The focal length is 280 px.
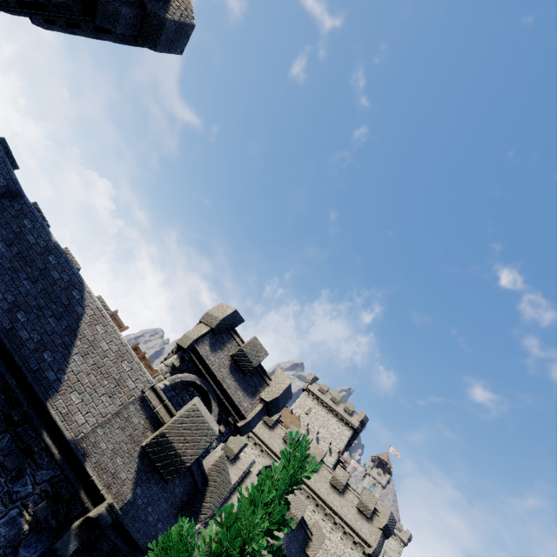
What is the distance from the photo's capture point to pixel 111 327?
31.2ft

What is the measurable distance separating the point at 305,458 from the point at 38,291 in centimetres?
947

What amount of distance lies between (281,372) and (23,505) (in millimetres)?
11660

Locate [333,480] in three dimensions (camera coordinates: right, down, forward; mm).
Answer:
(5469, 20026, 27562)

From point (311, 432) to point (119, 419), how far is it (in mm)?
41371

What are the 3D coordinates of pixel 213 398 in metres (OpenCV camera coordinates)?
(-3.34, 6.16, 14.34)

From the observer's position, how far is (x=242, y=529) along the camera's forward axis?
16.5ft

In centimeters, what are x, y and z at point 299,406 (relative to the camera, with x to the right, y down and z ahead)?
(357, 2133, 4659)

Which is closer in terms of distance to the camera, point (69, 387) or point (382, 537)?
point (69, 387)

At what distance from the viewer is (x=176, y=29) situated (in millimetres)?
9961

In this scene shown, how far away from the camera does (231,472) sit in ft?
78.3

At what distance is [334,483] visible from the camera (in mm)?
27438

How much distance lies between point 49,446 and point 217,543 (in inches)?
218

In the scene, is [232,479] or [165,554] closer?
[165,554]

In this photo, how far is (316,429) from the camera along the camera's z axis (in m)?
43.9

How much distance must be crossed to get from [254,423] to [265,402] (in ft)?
3.85

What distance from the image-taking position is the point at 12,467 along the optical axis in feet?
23.7

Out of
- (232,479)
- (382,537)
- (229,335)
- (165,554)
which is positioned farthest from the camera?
(382,537)

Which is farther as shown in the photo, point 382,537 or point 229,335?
point 382,537

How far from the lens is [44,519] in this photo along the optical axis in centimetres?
725

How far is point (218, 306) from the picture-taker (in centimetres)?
1677

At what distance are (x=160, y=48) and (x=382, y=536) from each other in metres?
37.5

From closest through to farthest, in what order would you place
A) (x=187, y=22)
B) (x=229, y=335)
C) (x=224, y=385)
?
(x=187, y=22) → (x=224, y=385) → (x=229, y=335)
